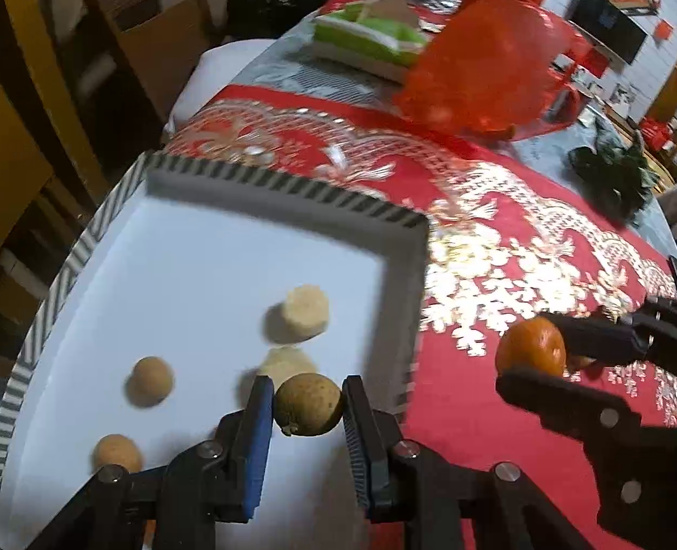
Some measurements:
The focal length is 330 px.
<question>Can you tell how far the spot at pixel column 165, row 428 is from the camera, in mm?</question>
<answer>159 millimeters</answer>
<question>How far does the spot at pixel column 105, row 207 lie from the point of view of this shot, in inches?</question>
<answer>7.5 inches</answer>
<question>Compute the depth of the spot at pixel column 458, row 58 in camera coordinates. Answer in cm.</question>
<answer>28.3 centimeters</answer>
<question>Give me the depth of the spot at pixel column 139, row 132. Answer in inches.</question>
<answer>25.0 inches</answer>
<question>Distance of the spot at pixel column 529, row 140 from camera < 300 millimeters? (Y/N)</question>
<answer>N</answer>
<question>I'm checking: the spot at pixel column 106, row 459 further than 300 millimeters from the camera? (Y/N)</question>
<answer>N</answer>
